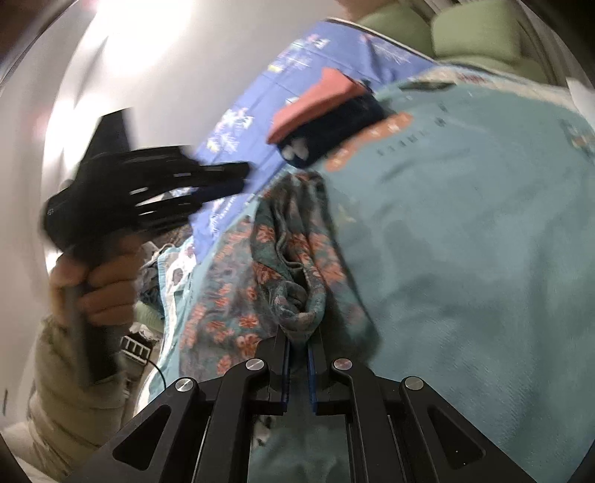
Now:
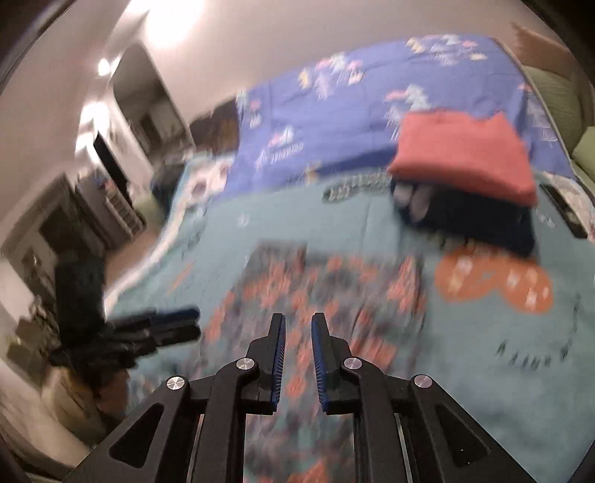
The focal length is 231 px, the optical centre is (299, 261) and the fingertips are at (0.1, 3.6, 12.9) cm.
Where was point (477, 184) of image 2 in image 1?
[318, 110]
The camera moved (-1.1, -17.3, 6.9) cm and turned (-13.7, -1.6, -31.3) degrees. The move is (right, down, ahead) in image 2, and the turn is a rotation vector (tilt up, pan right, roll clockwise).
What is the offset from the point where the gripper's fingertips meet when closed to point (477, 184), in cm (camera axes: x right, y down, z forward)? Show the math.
Match in image 1: (318, 110)
Lens distortion: too large to triangulate
Estimated depth ≈ 18.1 cm
Right of the camera ≈ 19.1 cm
Down from the camera ≈ -8.3 cm
Offset = (right, down, depth) − fingertips = (19.1, -8.3, 18.1) − (0.1, 3.6, 12.9) = (19.0, -11.9, 5.2) cm
Between the fingers? no
